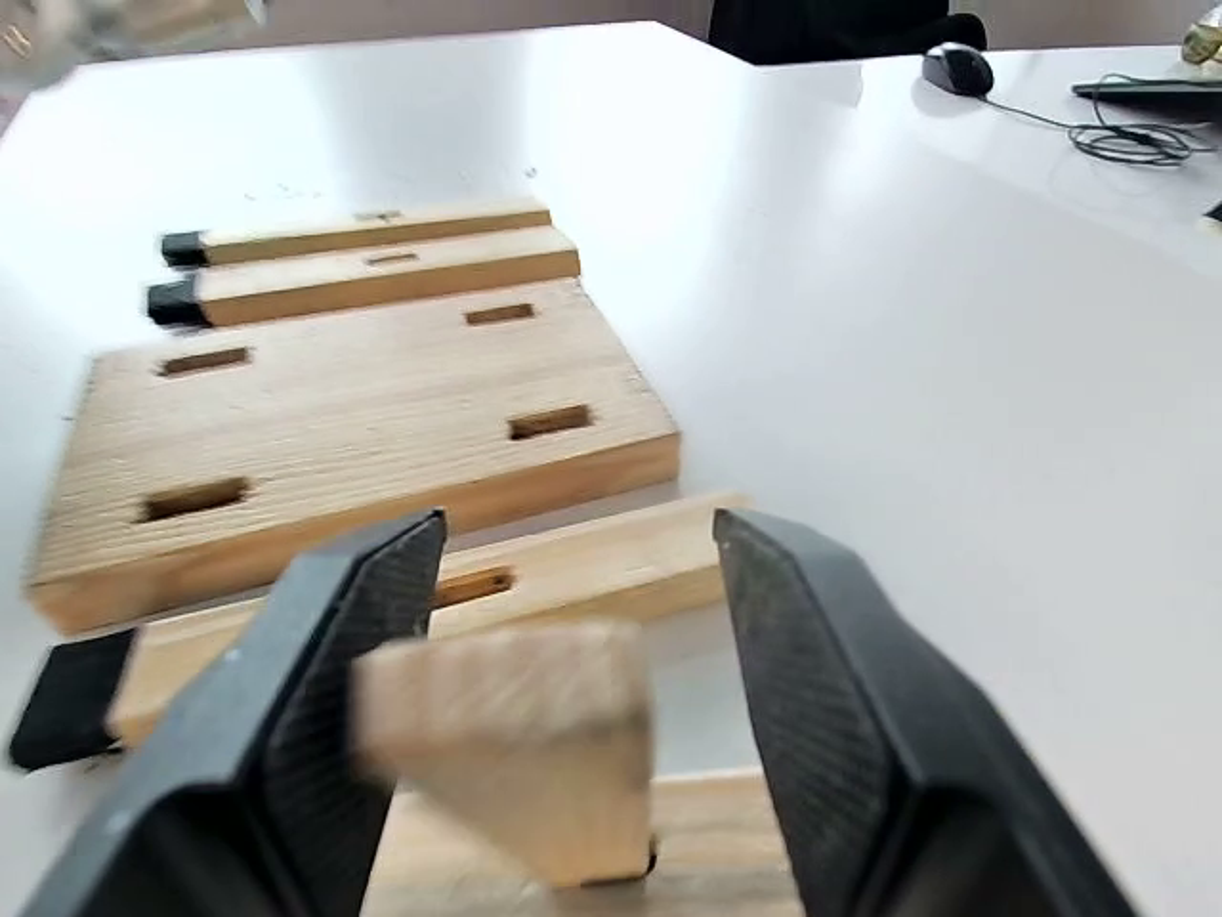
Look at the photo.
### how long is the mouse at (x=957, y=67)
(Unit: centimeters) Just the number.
8.7

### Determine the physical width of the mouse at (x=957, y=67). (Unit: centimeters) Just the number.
5.6

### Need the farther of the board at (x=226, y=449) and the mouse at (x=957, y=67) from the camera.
mouse

